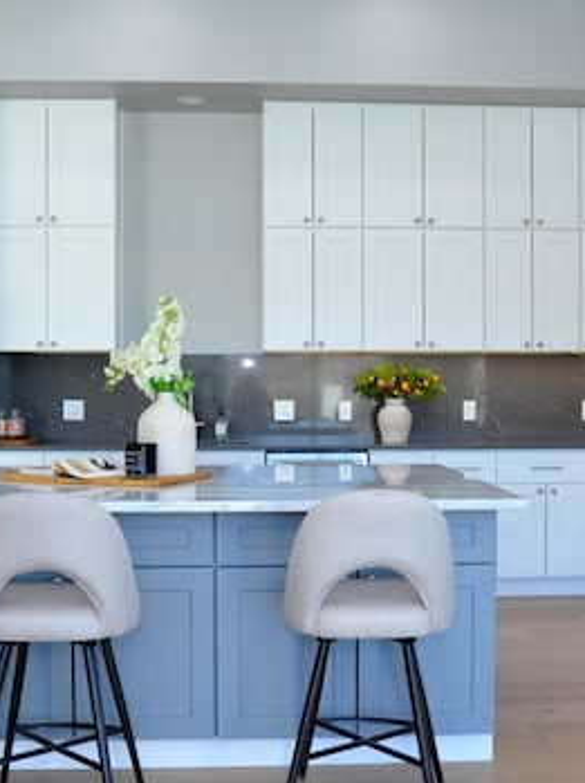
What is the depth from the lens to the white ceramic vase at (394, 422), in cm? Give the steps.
Edges: (394, 398), (394, 446)
Physical size across the line of sight ≈ 26.5 cm
Size in pixels = 446 - 398 = 48 px
Focal length ≈ 1120 px
Distance from the camera = focal length × physical size / size in pixels = 1120 × 26.5 / 48 = 618.3 cm
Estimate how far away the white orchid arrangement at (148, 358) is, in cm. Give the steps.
Edges: (158, 300), (158, 397)
Physical size across the line of sight ≈ 31.5 cm
Size in pixels = 397 - 300 = 97 px
Distance from the camera = focal length × physical size / size in pixels = 1120 × 31.5 / 97 = 363.7 cm
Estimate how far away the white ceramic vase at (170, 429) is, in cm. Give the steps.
Edges: (165, 393), (165, 476)
Physical size across the line of sight ≈ 27.5 cm
Size in pixels = 476 - 393 = 83 px
Distance from the camera = focal length × physical size / size in pixels = 1120 × 27.5 / 83 = 371.1 cm
